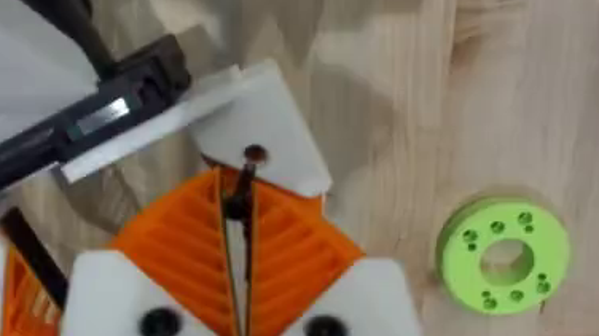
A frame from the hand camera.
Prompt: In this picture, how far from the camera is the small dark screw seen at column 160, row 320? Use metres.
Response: 0.113 metres.

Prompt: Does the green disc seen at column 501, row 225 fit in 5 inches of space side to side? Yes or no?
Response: Yes.

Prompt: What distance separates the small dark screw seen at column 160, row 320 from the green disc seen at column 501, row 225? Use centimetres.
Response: 35.8 centimetres.

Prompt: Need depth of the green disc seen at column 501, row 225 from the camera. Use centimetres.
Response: 40.8 centimetres.

